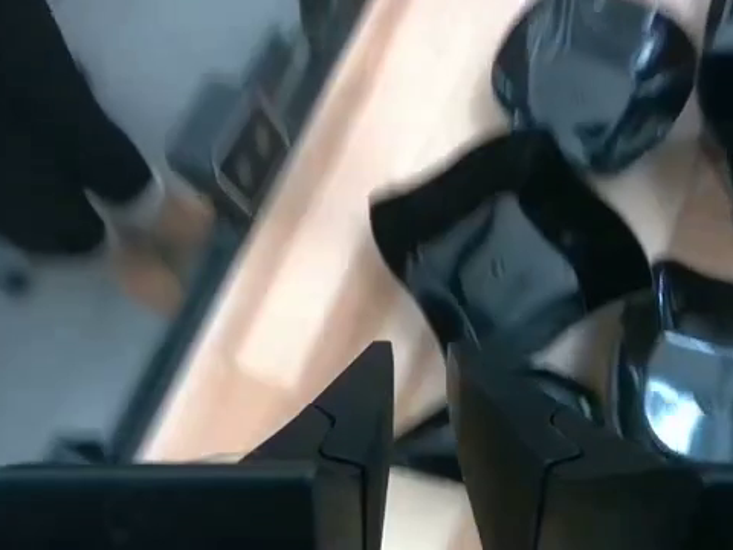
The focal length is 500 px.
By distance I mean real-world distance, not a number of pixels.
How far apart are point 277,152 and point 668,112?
0.589 ft

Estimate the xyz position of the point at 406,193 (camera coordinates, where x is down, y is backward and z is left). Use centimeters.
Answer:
(-3.5, -21.4, -1.8)

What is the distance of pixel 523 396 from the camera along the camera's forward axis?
77 mm

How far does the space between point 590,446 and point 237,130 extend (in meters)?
0.188

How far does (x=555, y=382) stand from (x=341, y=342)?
9.5 cm

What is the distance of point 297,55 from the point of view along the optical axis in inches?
11.19

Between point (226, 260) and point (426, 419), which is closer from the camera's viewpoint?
point (426, 419)

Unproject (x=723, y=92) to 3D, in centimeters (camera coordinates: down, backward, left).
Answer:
(-8.0, -21.1, -15.6)

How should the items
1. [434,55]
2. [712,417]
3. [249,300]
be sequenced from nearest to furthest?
1. [712,417]
2. [249,300]
3. [434,55]

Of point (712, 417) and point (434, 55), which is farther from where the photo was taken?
point (434, 55)

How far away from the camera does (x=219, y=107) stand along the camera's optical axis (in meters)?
0.217

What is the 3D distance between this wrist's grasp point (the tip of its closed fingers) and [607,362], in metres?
0.120

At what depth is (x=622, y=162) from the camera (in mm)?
222

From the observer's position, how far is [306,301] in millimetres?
238

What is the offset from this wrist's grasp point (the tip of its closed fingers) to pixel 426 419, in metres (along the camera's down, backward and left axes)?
(0.042, -0.098, -0.013)

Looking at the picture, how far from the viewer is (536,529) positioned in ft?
0.202

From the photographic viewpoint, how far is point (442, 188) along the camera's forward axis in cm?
21.2

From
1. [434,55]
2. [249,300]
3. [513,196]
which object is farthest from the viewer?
[434,55]

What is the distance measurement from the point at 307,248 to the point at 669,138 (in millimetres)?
184

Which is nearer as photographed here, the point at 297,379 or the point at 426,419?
the point at 426,419

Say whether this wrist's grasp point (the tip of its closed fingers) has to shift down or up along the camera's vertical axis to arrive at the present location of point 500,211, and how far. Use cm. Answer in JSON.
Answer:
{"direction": "up", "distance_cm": 4.8}

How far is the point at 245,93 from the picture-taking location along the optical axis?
0.704 feet

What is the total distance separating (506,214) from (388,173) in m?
0.063

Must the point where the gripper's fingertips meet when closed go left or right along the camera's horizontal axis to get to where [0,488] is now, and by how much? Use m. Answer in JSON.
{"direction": "left", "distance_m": 0.038}

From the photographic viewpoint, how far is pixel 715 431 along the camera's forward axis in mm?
183

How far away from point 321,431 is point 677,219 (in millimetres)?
225

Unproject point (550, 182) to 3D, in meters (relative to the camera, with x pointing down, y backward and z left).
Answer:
(-0.040, -0.212, -0.080)
